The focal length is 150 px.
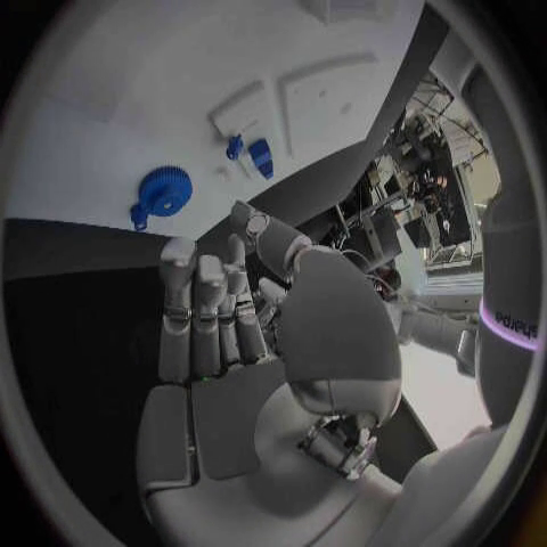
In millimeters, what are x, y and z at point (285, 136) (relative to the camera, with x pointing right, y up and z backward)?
(19, 136, -163)

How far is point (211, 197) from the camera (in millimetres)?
212

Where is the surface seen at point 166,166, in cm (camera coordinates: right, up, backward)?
(-10.7, 8.7, -12.3)

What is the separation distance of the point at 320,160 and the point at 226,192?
18.4cm

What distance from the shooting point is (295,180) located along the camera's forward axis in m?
0.299

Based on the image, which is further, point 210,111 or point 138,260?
point 138,260

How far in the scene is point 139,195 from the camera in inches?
4.72

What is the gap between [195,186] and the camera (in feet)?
0.563

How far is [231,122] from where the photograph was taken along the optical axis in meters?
0.111

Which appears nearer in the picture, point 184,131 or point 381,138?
point 184,131

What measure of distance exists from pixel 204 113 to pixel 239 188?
131mm

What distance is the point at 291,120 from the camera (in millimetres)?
137

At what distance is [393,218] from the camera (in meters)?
1.033

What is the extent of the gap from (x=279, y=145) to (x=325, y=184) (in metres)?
0.254

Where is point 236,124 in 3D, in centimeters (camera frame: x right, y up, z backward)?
(-3.1, 10.9, -11.5)

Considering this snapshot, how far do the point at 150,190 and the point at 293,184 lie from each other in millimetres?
269

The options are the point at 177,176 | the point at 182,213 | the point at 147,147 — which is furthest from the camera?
the point at 182,213

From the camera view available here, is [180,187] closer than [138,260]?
Yes

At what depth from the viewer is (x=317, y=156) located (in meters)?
0.233

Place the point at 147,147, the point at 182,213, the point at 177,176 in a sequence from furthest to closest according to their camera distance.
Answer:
the point at 182,213
the point at 177,176
the point at 147,147

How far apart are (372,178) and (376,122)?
1311 millimetres

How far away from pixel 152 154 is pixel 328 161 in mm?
301

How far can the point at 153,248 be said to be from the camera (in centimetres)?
25.0
